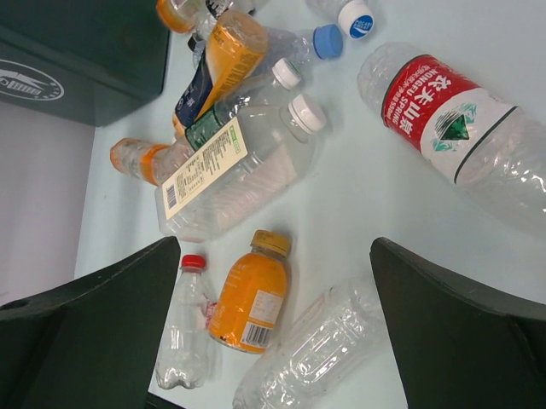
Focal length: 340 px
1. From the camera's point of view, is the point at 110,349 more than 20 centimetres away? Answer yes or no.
No
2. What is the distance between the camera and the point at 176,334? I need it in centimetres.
Approx. 39.7 centimetres
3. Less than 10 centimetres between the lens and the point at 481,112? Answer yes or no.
No
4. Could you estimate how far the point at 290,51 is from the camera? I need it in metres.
Approx. 0.375 metres
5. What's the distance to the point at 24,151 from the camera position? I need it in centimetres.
Approx. 71.3 centimetres
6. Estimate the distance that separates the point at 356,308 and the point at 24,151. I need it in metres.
Approx. 0.781 metres
